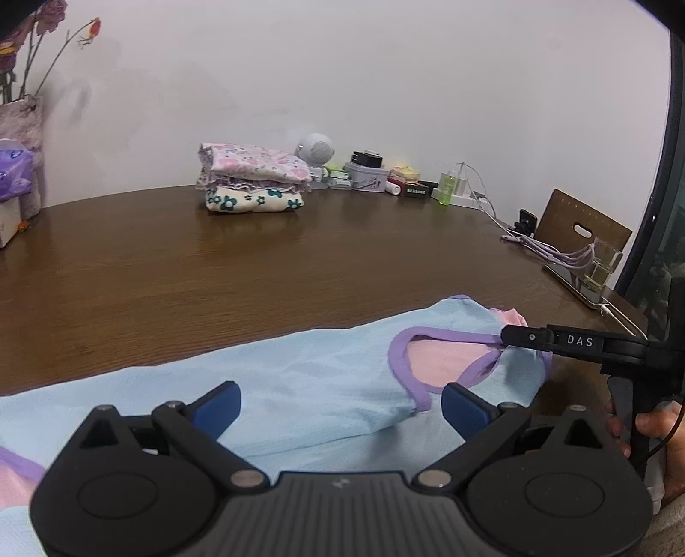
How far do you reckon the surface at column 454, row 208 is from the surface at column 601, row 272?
17.5 in
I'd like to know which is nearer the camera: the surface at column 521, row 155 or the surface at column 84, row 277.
the surface at column 84, row 277
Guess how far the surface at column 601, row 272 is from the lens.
21.3 in
